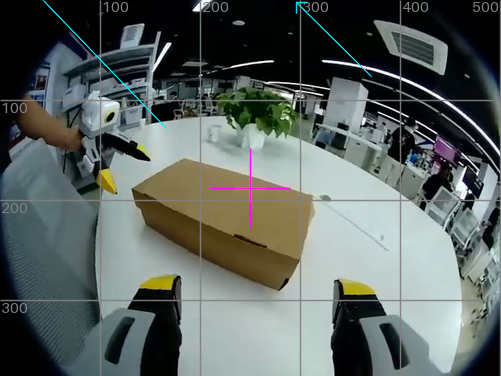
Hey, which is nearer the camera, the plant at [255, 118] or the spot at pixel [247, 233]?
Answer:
the spot at pixel [247, 233]
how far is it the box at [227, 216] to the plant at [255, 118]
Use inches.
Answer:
roughly 21.7 in
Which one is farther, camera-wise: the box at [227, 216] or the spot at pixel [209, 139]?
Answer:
the spot at pixel [209, 139]
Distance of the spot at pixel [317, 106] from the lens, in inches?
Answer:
roughly 204.5 in
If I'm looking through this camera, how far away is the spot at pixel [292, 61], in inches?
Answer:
roughly 143.6 in
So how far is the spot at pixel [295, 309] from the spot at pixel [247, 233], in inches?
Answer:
roughly 5.4 in
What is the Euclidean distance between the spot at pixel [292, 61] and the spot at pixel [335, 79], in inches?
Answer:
roughly 61.7 in
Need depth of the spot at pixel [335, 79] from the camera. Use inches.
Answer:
roughly 155.1 in
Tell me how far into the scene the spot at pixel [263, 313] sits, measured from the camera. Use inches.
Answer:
roughly 7.6 in
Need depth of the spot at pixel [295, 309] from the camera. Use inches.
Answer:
roughly 8.0 in
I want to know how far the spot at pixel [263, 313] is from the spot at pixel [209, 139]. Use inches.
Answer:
roughly 32.6 in
